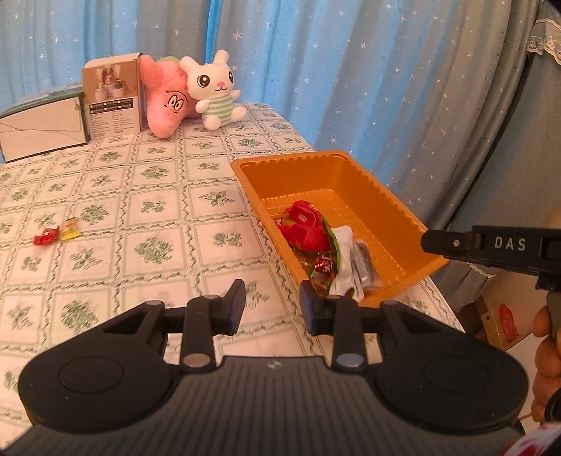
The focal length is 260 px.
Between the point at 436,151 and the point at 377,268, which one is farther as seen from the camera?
the point at 436,151

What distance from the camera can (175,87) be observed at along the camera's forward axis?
20.42 inches

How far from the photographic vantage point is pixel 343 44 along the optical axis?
27.38 inches

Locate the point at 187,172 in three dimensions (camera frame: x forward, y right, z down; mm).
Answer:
(440, -151, -88)

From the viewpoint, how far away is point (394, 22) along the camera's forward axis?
60.4cm

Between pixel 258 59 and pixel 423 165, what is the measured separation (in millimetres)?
812

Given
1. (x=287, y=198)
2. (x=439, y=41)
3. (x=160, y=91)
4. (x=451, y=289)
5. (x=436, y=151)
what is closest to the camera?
(x=287, y=198)

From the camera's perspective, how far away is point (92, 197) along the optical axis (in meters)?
0.362

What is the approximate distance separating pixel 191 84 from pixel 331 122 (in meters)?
0.557

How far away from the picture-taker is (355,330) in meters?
0.075

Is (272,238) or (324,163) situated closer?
(272,238)

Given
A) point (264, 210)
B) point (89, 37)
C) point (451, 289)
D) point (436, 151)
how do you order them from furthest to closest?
point (451, 289) → point (436, 151) → point (89, 37) → point (264, 210)

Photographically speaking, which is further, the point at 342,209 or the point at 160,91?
the point at 160,91

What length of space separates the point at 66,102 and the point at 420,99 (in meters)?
1.156

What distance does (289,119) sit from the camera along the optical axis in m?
0.886

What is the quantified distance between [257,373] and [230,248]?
0.943 feet

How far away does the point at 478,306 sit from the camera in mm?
1025

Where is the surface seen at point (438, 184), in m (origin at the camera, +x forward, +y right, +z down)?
(1.003, 0.744, -0.166)

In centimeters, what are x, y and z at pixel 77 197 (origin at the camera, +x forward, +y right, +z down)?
(35.5, -33.5, -4.2)

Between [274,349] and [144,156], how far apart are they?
0.422 metres

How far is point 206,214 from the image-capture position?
14.86 inches

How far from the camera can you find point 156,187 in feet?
1.317

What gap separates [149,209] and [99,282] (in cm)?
14.1
